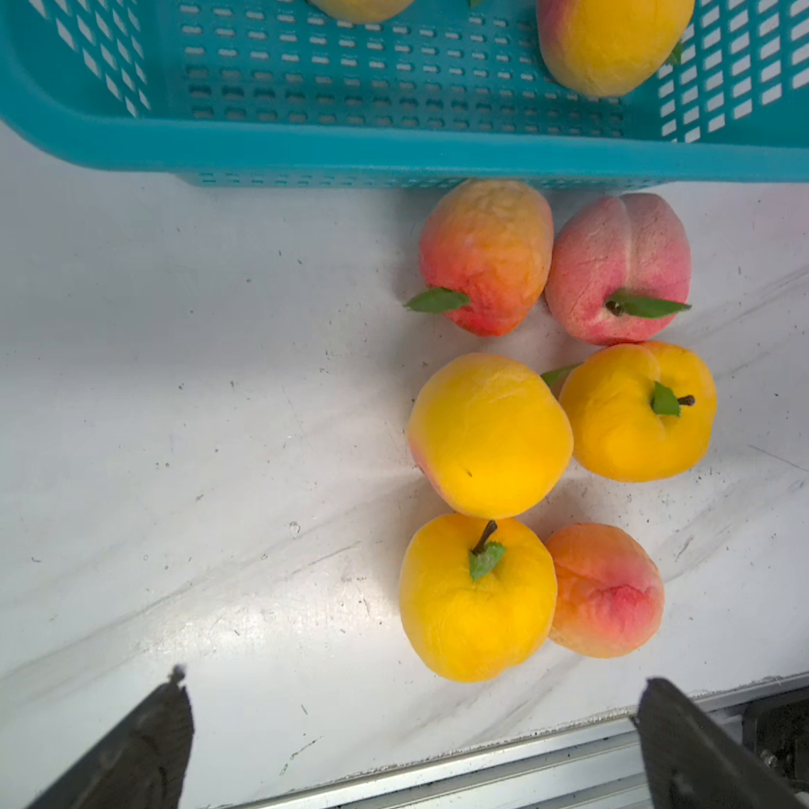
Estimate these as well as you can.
To line the gripper up with the turquoise basket near <245, 93>, it needs to move 7.5 cm to the left.
Before approaching the blushed peach near <487, 238>, the arm must first move 3.9 cm to the right and 6.2 cm up.
To be level with the pink-orange peach near <610, 591>, the gripper must still advance 11.4 cm.
